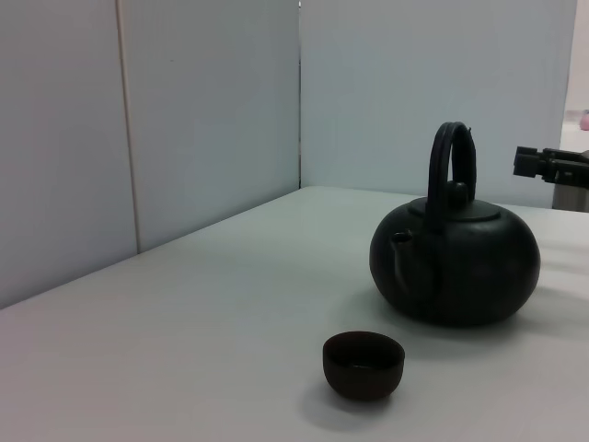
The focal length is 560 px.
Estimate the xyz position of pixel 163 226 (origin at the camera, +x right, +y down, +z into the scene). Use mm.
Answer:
(-149, 3, 671)

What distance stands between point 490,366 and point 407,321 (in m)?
0.083

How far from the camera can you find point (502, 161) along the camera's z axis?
0.832 meters

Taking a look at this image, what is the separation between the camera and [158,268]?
59.0 cm

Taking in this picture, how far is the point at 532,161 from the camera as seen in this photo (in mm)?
508

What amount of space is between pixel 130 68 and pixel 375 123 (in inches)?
17.20

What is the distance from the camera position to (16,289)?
1.666ft

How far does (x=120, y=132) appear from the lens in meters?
0.591

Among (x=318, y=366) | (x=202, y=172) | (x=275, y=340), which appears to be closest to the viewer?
(x=318, y=366)

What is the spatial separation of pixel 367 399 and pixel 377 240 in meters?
0.161

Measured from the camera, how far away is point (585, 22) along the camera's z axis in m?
2.054

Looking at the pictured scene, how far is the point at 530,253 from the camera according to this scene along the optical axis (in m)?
0.431

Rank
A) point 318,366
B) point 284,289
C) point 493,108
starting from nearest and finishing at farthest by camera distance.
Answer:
point 318,366 < point 284,289 < point 493,108

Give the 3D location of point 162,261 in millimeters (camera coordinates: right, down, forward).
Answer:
(-137, 42, 610)

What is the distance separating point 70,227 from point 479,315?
0.384 meters

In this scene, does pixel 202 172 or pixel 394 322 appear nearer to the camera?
pixel 394 322

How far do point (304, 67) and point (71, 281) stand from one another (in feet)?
1.792

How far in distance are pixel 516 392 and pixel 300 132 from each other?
675 millimetres

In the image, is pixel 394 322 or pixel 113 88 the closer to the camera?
pixel 394 322

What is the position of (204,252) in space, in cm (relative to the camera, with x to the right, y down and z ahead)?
(-9.5, 3.4, 63.9)

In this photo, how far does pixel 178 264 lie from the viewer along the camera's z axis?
1.965ft

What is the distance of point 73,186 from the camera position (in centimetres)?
54.7

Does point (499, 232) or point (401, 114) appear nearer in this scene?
point (499, 232)
